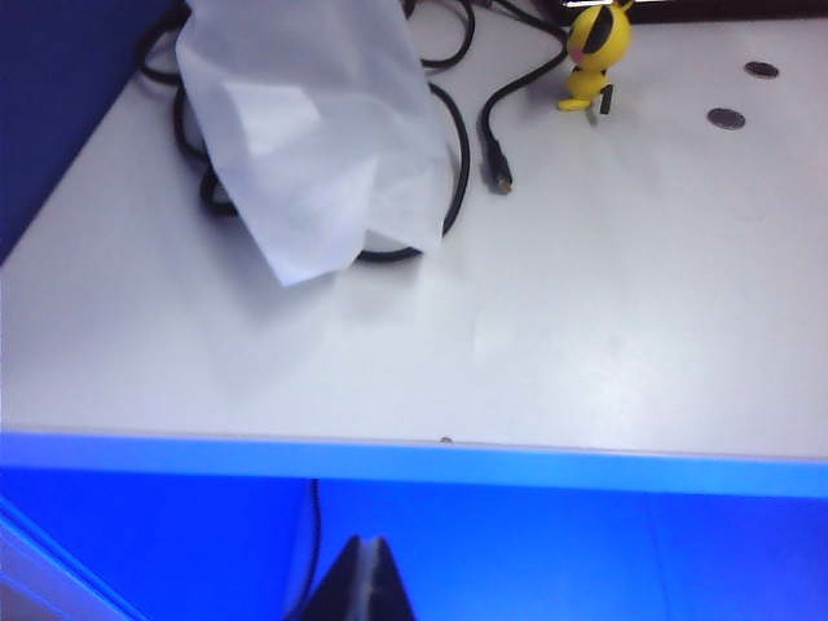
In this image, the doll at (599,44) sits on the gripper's right.
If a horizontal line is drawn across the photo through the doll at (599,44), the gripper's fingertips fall below it.
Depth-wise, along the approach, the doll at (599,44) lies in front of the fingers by 24.0 centimeters.
